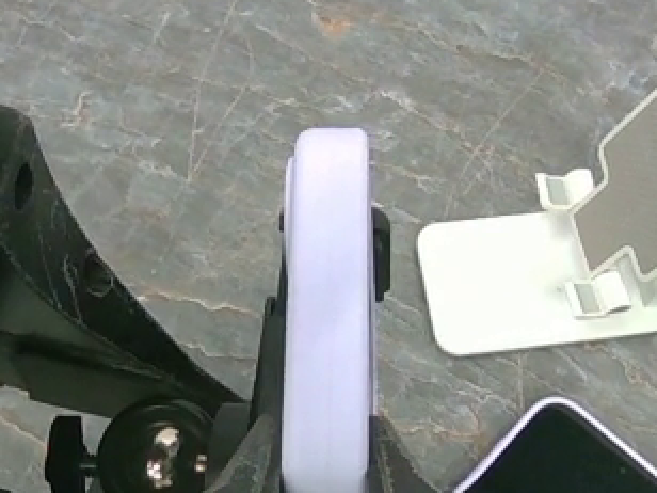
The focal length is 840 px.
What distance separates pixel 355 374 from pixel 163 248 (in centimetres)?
29.0

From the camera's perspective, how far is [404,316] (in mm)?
380

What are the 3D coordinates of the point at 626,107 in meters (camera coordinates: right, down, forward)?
(0.154, -0.071, 0.436)

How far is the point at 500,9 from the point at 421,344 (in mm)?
202

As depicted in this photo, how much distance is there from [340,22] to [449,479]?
0.820ft

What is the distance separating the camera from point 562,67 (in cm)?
44.8

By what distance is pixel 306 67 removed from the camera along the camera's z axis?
0.445 meters

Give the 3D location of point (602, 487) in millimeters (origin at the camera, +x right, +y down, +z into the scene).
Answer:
(112, 99, 333)

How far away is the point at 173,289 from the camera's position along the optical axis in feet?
1.262

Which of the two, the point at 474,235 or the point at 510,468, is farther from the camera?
the point at 474,235

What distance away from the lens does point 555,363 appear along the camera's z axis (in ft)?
1.213

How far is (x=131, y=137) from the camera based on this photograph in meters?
0.423

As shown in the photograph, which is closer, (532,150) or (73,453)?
(73,453)

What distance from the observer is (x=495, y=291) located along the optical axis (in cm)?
37.7

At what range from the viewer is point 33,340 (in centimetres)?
15.5

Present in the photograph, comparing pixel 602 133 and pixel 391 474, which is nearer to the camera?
pixel 391 474

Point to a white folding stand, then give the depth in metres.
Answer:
[596,233], 0.347 metres

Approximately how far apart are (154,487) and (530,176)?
11.58 inches
